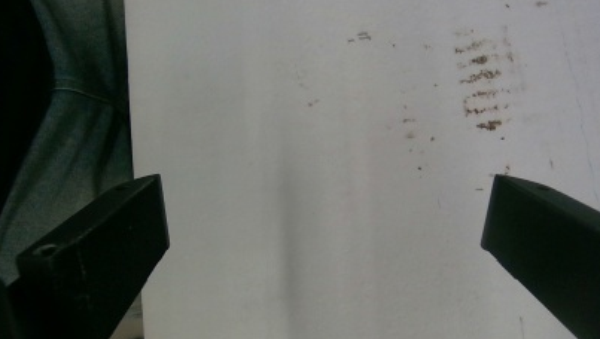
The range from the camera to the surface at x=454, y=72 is 8.6 inches.
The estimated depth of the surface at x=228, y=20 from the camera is 8.7 inches.
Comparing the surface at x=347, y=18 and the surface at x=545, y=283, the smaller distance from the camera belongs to the surface at x=545, y=283.
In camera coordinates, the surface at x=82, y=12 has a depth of 13.0 inches.
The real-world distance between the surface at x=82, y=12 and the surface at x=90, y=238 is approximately 14.7 inches.
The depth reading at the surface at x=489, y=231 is 3.8 inches.
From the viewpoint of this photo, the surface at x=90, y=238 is 2.4 inches away.
